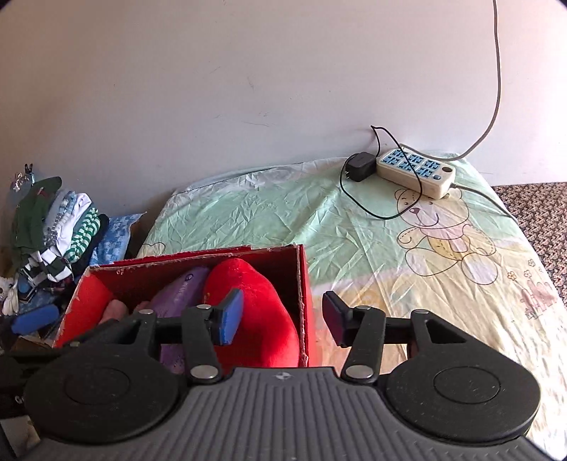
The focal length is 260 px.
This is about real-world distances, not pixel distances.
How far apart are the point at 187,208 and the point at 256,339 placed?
1.580 ft

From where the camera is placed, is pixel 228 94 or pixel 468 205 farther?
pixel 228 94

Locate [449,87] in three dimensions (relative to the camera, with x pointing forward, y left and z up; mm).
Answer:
(446, -374, 322)

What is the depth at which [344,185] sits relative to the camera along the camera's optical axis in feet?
1.689

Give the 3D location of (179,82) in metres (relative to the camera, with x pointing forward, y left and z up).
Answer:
(0.473, 0.225, 0.317)

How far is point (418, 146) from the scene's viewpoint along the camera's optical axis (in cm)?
55.2

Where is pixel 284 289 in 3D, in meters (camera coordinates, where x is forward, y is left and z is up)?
(0.282, -0.001, -0.064)

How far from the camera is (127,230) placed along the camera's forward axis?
569mm

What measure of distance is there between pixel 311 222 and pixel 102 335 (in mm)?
403

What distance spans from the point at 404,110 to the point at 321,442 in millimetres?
612

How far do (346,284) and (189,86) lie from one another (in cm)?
49.6

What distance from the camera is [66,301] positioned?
1.374ft

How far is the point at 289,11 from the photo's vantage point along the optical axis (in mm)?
377

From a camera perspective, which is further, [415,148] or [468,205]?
[415,148]

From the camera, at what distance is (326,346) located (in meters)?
0.285

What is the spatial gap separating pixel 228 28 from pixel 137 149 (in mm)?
367

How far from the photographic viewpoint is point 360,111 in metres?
0.512

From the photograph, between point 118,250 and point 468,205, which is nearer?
point 468,205

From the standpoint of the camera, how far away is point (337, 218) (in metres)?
0.450

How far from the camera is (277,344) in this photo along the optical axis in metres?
0.126

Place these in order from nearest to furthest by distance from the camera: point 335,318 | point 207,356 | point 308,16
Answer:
point 207,356, point 335,318, point 308,16

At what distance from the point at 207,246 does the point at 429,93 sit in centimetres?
56.5

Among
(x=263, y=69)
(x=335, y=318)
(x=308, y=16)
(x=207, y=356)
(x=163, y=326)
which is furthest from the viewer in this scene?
(x=263, y=69)
